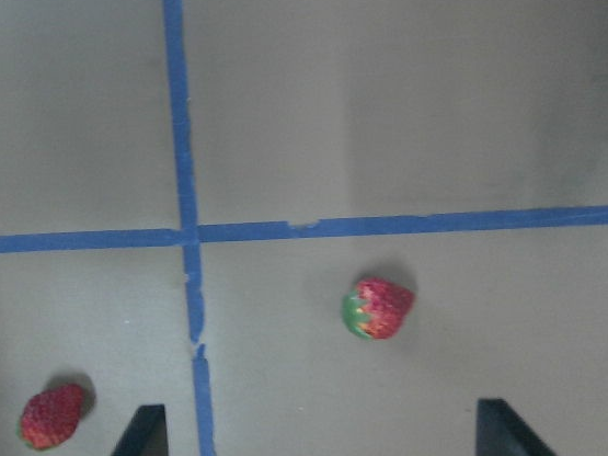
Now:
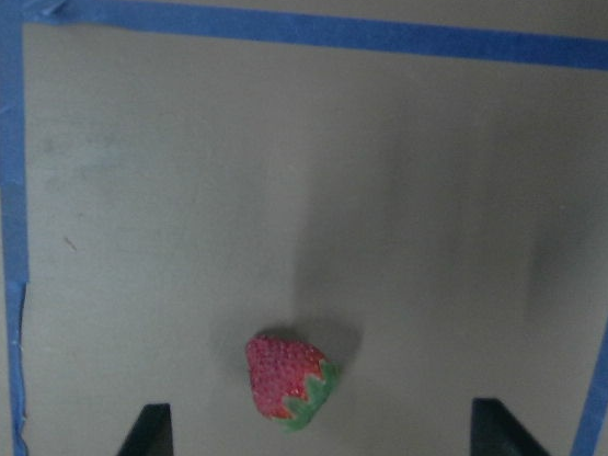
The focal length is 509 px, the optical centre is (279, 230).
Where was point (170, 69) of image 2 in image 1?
out of view
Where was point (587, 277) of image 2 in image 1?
out of view
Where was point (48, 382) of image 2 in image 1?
out of view
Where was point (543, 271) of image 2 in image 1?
out of view
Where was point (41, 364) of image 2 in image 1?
out of view
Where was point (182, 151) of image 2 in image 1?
out of view
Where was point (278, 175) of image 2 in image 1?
out of view
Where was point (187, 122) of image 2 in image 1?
out of view
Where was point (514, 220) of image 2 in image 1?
out of view
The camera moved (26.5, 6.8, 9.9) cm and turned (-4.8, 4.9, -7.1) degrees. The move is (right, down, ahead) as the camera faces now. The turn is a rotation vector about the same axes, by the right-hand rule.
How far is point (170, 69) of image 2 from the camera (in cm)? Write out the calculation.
Match in image 1: out of view, so can't triangulate
Estimated depth ≈ 17.9 cm
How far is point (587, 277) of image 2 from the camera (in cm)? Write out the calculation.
Match in image 1: out of view, so can't triangulate
Estimated depth ≈ 19.5 cm
